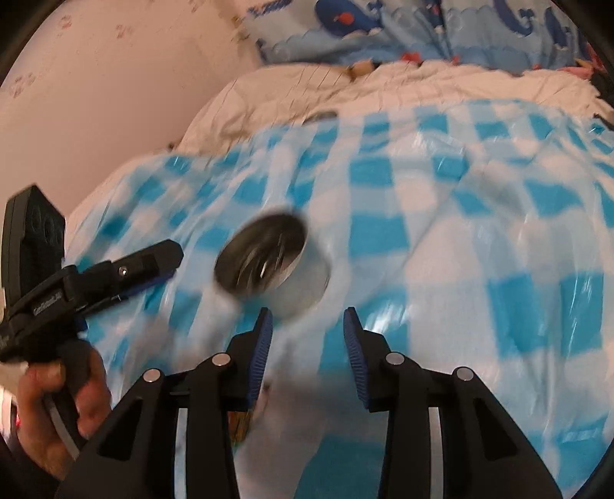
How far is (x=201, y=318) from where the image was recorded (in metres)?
0.23

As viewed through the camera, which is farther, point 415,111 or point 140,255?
point 415,111

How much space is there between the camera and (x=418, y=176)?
0.26 meters

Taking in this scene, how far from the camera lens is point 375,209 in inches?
9.47

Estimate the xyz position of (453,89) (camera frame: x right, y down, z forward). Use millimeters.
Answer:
(360, -415, 385)

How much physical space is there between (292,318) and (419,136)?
28.9 cm

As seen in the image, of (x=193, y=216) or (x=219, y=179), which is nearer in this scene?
(x=193, y=216)

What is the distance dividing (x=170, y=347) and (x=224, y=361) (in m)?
0.22

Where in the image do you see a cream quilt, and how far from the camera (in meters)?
(384, 88), 0.528 meters

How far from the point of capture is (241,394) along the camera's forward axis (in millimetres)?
65

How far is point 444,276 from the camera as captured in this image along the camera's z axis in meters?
0.14

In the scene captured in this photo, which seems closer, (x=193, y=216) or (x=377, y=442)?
(x=377, y=442)

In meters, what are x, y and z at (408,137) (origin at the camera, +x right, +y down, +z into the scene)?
(0.142, -0.170, 0.281)

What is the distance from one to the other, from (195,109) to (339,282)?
103.5 cm

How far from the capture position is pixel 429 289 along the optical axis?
0.14 metres

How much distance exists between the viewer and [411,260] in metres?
0.16

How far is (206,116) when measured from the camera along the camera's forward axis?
2.068 ft

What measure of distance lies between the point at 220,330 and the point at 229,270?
63mm
